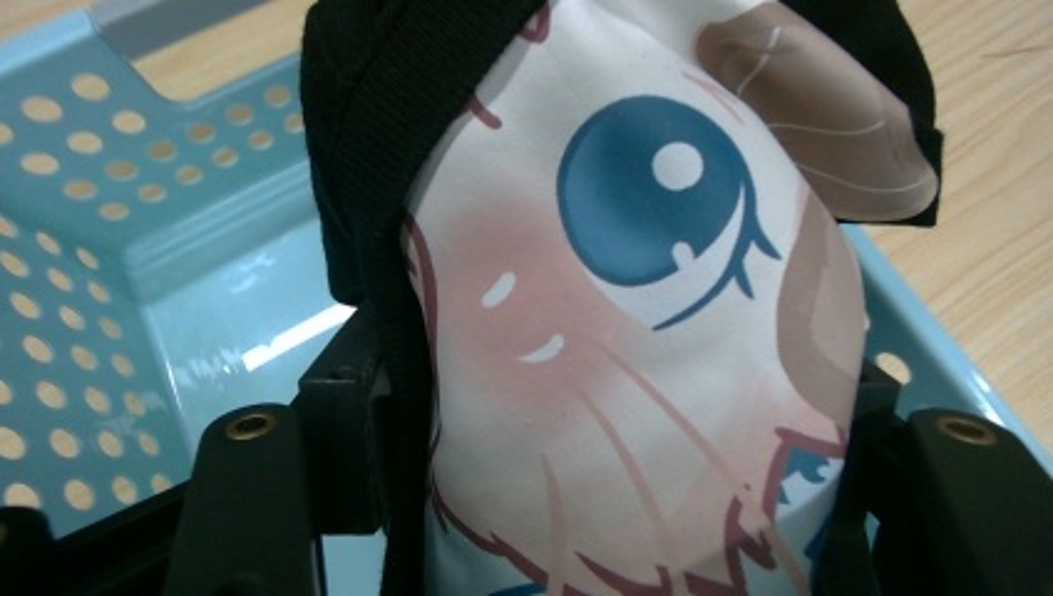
1 centimetre: is the blue eye wider than that?
Answer:
yes
What's the spatial distance between the light blue perforated basket at pixel (170, 314) and the blue eye at pixel (656, 192), in cm?
Answer:
22.2
